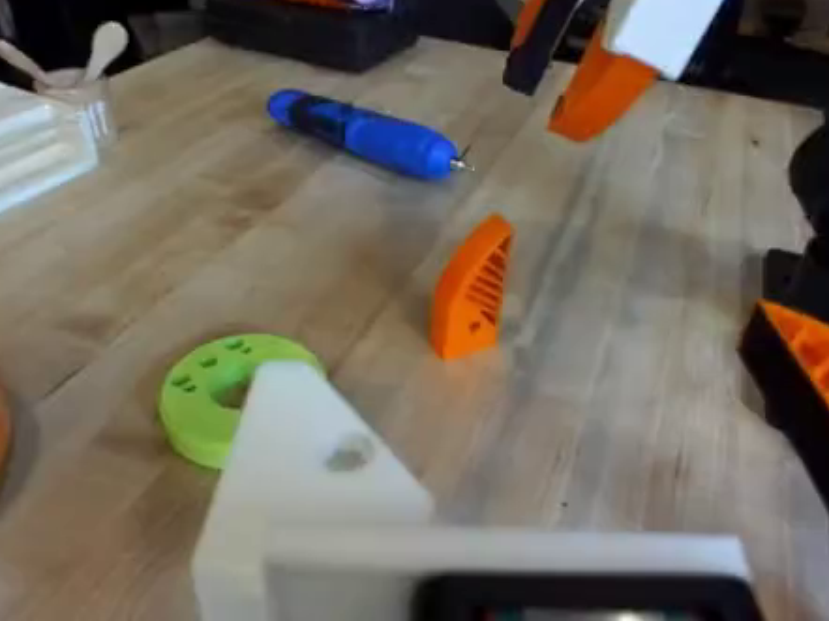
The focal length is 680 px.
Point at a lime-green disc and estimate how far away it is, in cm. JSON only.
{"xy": [212, 374], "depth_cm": 37.7}
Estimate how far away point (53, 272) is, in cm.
47.5
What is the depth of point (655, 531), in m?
0.337
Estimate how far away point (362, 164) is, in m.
0.641
